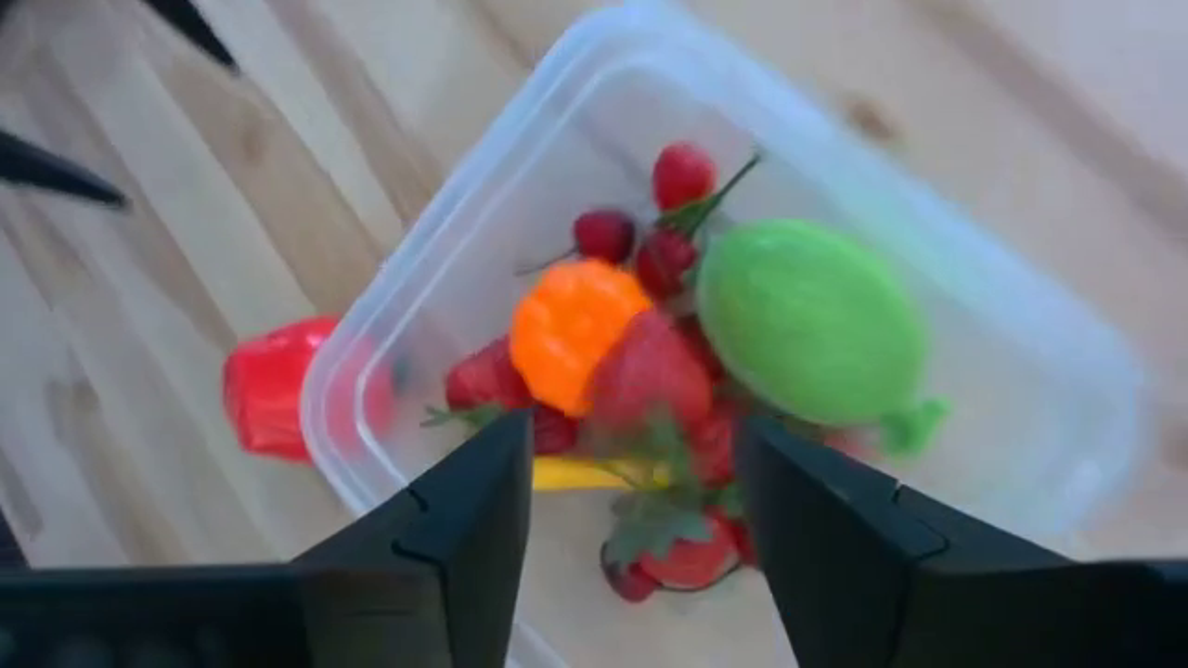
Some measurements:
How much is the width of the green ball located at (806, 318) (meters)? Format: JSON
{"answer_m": 0.069}
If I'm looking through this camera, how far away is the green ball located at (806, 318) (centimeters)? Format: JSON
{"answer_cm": 16.5}
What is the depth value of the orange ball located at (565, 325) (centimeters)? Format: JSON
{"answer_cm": 19.6}
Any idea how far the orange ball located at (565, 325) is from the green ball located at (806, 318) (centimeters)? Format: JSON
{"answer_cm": 7.4}
